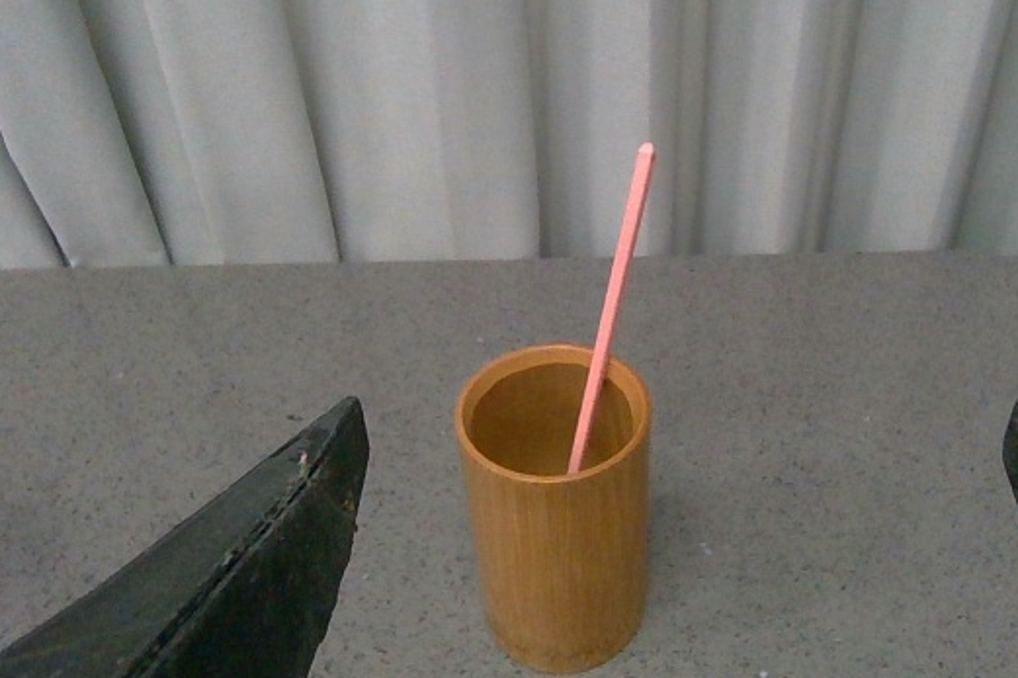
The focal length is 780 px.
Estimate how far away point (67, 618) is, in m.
0.064
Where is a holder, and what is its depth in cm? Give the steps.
Position in the image: (553, 508)
Edge pixels: (471, 508), (647, 508)
Apparent size = 647 - 471 = 176 px
True size ≈ 7.2 cm
Distance = focal length · true size / apparent size = 780 · 7.2 / 176 = 31.9 cm
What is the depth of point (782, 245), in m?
0.678
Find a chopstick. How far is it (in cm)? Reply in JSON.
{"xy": [618, 294], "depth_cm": 33.9}
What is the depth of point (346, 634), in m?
0.368
